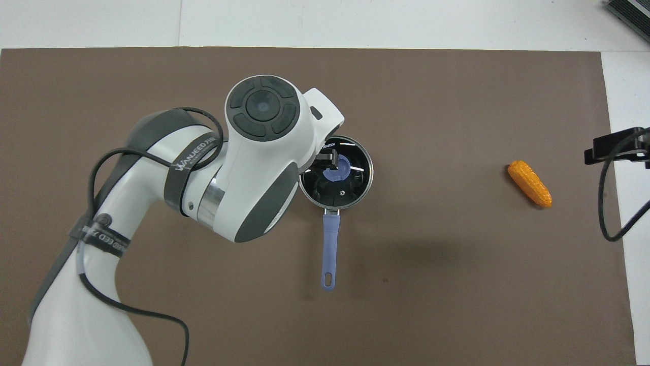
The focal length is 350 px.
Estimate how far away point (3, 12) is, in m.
0.947
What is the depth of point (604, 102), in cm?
91.9
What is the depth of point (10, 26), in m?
0.940
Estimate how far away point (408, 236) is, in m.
0.861
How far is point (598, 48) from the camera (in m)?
0.937
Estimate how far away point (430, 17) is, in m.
0.954
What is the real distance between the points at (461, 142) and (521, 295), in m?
0.402
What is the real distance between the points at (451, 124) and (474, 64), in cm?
18.2
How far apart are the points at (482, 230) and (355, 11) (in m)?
0.669
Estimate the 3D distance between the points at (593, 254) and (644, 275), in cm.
13.3
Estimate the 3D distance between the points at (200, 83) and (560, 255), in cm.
101.2
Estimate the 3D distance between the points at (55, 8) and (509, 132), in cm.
126.5
